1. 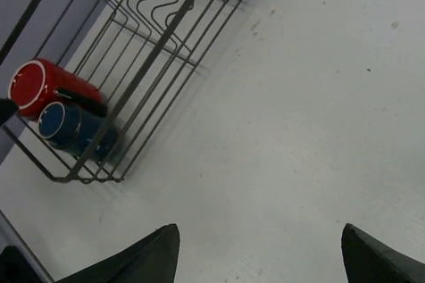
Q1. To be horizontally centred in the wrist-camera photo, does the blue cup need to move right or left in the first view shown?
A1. Right.

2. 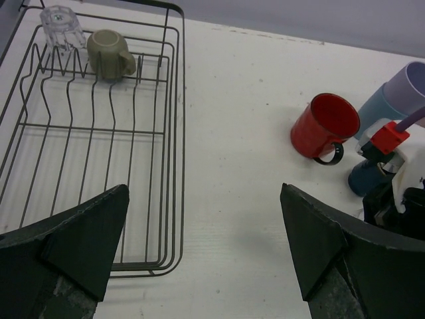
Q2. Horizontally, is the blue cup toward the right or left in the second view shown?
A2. Right.

